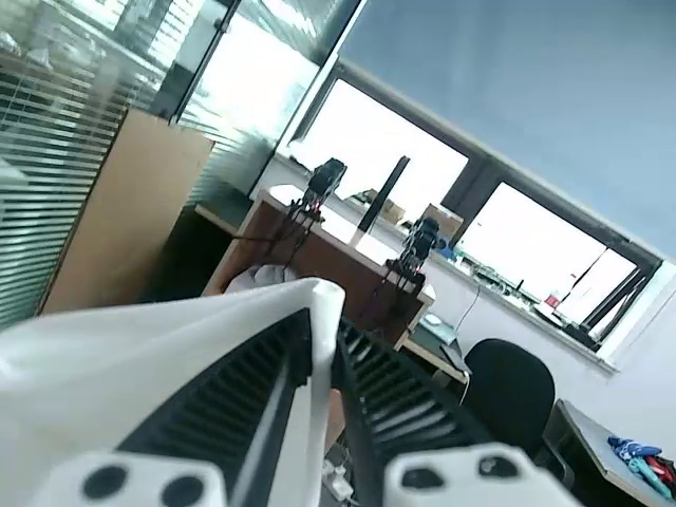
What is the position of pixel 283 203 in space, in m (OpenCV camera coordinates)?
(-0.190, -0.149, 1.401)

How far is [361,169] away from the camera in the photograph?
2.616 meters

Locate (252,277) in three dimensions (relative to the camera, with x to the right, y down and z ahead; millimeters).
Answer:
(-309, 76, 1545)

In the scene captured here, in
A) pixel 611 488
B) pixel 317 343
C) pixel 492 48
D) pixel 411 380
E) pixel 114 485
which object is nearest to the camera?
pixel 114 485

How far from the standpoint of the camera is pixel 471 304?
2403mm

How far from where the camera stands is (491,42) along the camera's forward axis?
2219 mm

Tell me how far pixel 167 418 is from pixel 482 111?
7.880ft

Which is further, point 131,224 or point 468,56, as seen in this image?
point 468,56

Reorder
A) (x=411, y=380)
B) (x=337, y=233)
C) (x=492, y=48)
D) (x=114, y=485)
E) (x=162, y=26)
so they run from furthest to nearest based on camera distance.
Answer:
(x=492, y=48) → (x=337, y=233) → (x=162, y=26) → (x=411, y=380) → (x=114, y=485)

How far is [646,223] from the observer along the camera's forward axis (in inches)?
86.98

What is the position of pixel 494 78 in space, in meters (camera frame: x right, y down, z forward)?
(0.688, -0.821, 2.239)

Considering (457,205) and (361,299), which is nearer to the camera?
(361,299)

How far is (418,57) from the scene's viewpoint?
2294 mm

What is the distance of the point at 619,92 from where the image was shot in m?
2.144

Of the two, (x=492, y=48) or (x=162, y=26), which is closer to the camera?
(x=162, y=26)

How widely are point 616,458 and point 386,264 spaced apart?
131.6 centimetres

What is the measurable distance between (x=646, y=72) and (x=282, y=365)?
8.362 ft

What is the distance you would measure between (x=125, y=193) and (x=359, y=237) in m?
0.721

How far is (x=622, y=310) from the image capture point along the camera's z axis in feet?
7.846

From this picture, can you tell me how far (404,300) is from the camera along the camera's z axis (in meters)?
1.405

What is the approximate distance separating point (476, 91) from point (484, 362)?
49.79 inches

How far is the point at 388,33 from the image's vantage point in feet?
7.561

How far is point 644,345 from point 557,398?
19.20 inches
